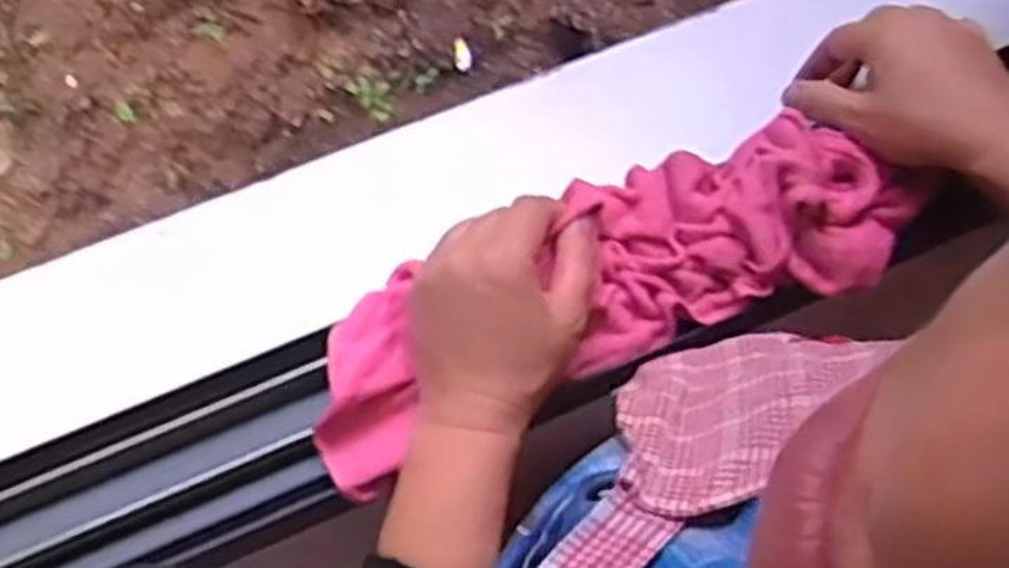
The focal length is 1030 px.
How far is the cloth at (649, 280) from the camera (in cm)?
55.0
